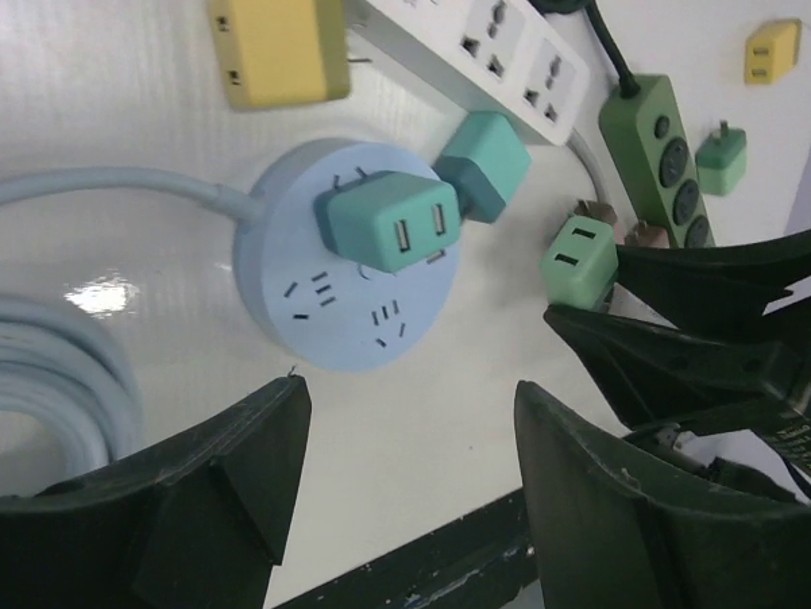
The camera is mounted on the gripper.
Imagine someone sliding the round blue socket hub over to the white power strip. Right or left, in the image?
Right
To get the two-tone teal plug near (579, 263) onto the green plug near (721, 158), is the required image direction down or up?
Up
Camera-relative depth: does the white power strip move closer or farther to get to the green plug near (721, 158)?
Farther
